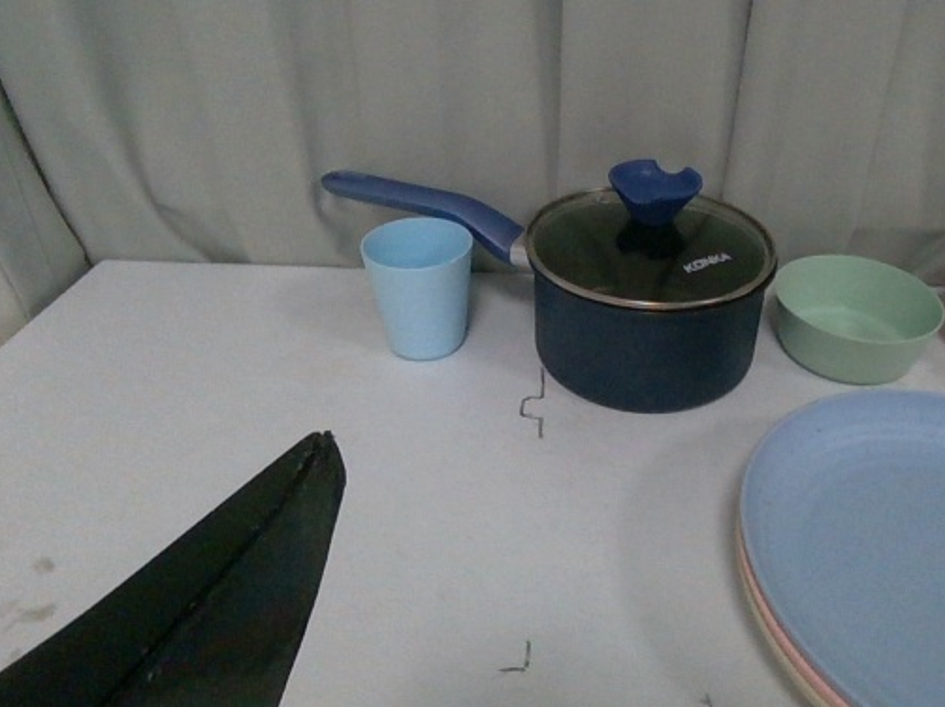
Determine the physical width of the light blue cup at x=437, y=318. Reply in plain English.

Just about 6.4 cm.

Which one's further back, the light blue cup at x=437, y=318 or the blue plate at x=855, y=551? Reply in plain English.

the light blue cup

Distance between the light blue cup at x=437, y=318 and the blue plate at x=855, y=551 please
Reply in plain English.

About 29.5 cm, straight-line.

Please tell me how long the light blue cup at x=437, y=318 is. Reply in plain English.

10.1 cm, roughly.

